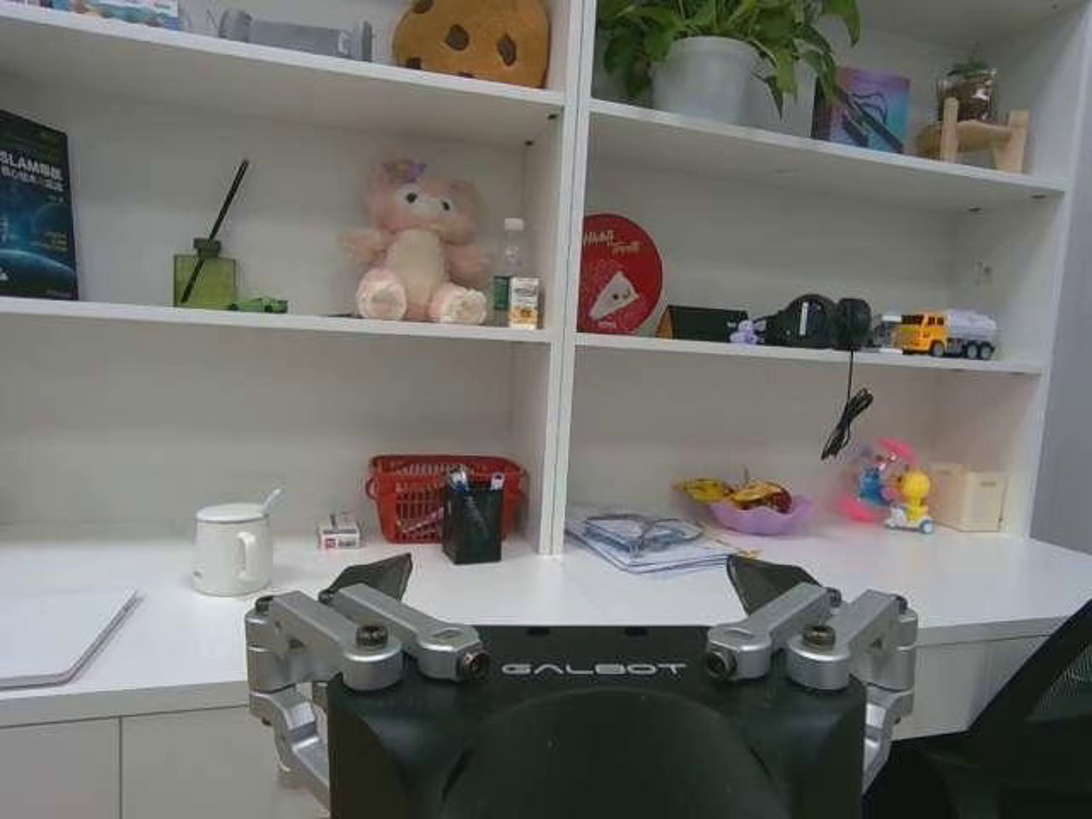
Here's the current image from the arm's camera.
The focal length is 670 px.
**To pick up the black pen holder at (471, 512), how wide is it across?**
Just about 8.3 centimeters.

